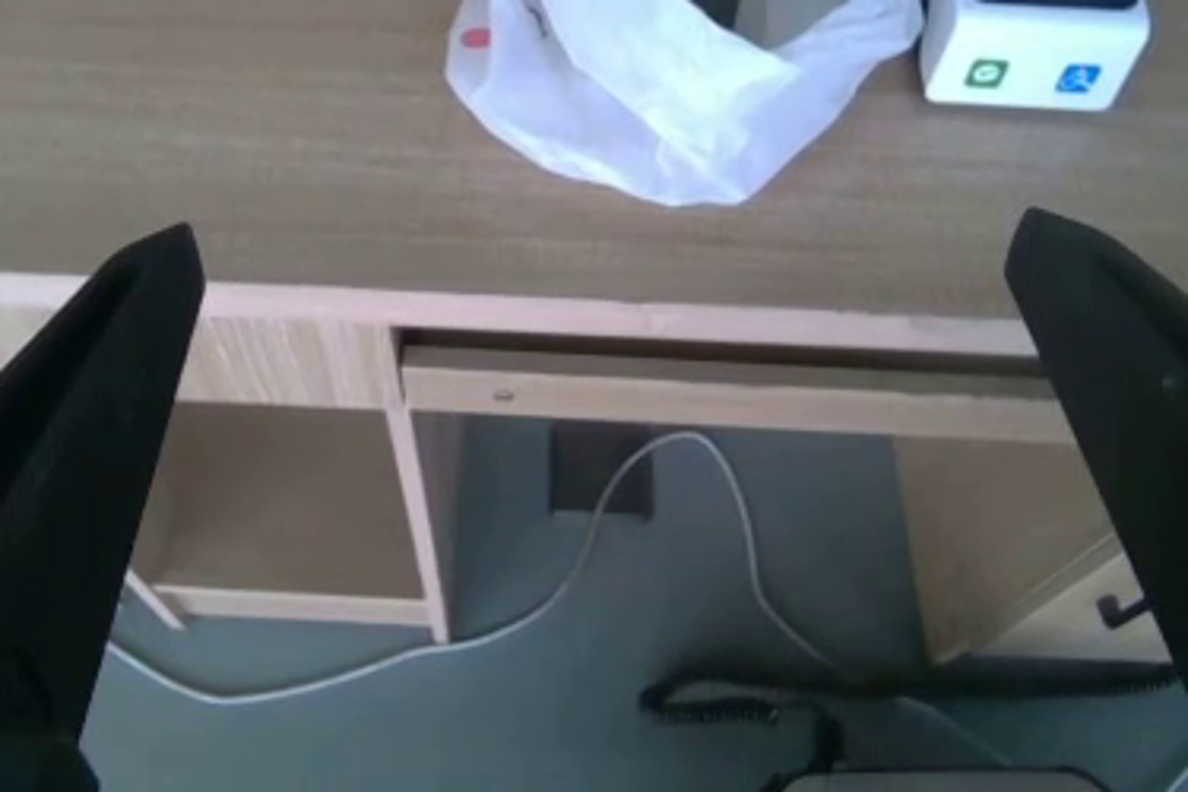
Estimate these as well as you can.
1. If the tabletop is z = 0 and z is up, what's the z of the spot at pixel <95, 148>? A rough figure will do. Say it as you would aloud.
Zero millimetres.
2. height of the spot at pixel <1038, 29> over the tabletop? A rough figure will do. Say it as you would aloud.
Fifty millimetres.
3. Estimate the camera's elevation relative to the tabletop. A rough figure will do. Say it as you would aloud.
Three hundred eighty-one millimetres.
